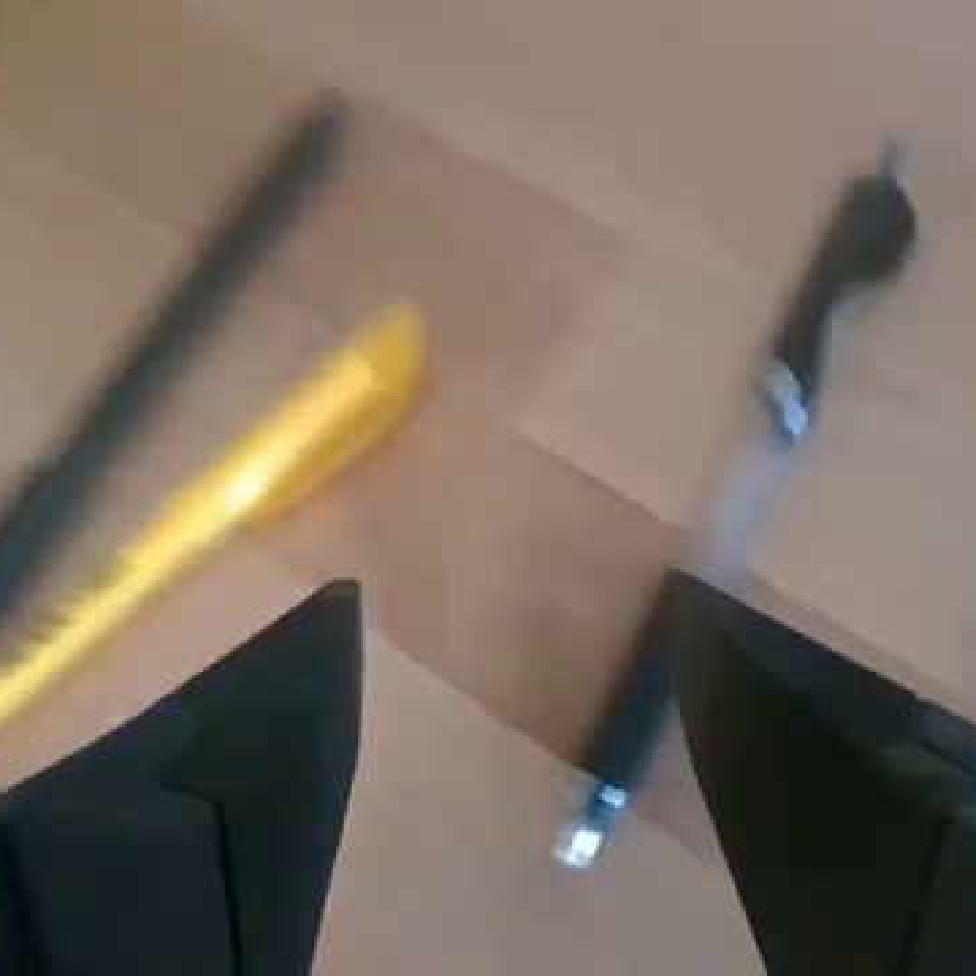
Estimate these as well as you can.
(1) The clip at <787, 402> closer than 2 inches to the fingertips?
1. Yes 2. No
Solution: 2.
